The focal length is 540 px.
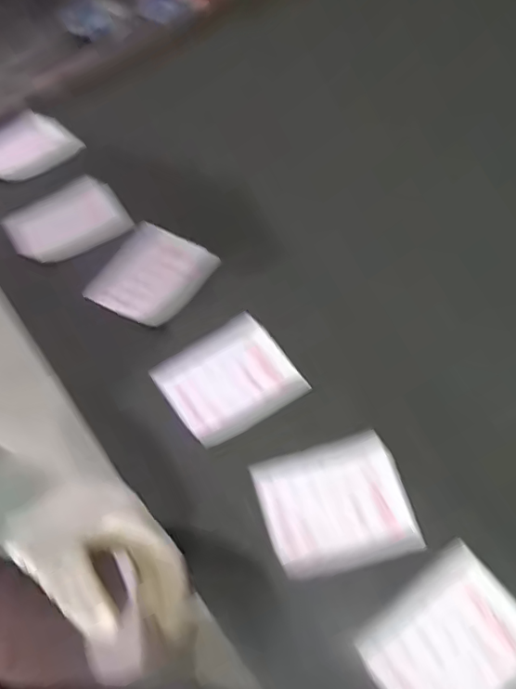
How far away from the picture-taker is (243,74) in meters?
0.923

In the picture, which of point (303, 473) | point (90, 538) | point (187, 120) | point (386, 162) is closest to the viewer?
point (90, 538)

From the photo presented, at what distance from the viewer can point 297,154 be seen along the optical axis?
0.713 meters

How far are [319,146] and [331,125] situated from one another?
1.15 inches

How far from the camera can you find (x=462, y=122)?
76.2 cm

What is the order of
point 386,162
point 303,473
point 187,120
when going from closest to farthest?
point 303,473
point 386,162
point 187,120

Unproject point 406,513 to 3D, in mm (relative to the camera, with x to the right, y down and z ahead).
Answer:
(112, 129, 412)

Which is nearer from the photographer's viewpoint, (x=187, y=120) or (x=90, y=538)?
(x=90, y=538)

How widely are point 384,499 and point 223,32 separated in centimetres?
76.3

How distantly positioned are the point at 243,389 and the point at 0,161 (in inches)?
16.03

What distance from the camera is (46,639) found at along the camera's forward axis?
337 millimetres

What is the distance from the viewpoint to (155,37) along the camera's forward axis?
2.570 ft

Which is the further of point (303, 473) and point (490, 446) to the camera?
point (490, 446)

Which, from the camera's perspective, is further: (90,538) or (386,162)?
(386,162)

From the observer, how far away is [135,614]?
0.332 metres

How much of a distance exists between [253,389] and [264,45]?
65.5 cm

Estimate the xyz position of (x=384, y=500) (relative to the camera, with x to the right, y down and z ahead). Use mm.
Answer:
(97, 119, 418)

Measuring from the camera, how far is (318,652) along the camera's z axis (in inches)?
19.17

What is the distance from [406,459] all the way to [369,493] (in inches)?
4.65

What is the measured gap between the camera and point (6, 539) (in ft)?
1.023

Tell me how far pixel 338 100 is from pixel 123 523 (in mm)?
571

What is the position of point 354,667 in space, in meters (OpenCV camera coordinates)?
(0.085, 0.284, 0.478)

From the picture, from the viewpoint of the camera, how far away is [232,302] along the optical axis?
0.565 meters
